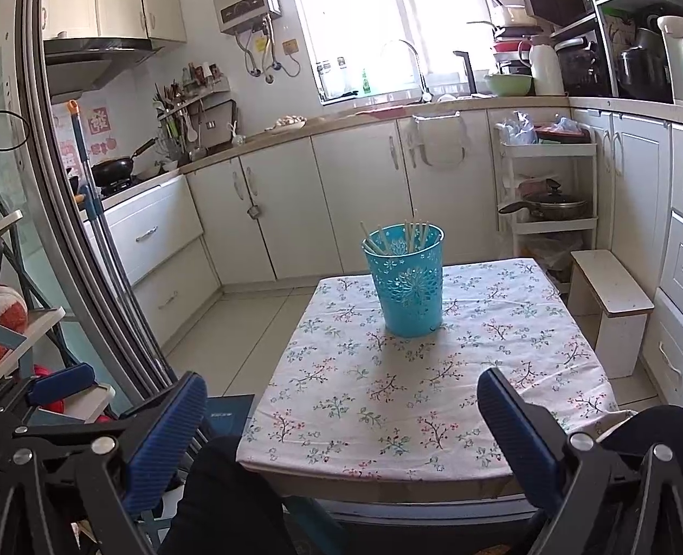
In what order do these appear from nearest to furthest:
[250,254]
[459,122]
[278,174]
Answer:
[459,122], [278,174], [250,254]

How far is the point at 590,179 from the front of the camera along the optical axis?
0.952 m

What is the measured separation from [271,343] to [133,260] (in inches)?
27.67

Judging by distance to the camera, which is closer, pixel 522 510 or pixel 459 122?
pixel 522 510

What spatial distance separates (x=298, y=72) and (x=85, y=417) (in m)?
1.929

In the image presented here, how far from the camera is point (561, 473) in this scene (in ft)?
0.192

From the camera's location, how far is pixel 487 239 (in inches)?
53.95

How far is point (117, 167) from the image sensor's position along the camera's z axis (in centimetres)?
136.2

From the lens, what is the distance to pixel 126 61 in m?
1.246

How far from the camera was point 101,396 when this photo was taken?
0.435 m

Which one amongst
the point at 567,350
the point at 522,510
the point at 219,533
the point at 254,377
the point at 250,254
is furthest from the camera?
the point at 250,254

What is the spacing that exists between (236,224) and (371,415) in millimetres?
1417

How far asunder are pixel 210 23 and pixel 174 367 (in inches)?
80.50

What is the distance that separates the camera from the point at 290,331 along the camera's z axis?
1433 millimetres

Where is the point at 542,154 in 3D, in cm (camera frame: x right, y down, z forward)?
(67.1, -41.2, 91.4)

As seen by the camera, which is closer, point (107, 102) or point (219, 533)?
point (219, 533)

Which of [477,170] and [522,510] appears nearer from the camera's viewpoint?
[522,510]

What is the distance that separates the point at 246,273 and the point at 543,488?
1.808 m

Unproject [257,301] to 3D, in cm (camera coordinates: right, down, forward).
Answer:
(-44.8, 12.7, 174.2)

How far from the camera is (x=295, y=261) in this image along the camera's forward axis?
166.5 cm

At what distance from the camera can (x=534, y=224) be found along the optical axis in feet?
3.395

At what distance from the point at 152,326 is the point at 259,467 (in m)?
1.216

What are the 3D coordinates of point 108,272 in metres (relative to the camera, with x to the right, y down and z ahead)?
(-0.545, -0.013, 0.641)
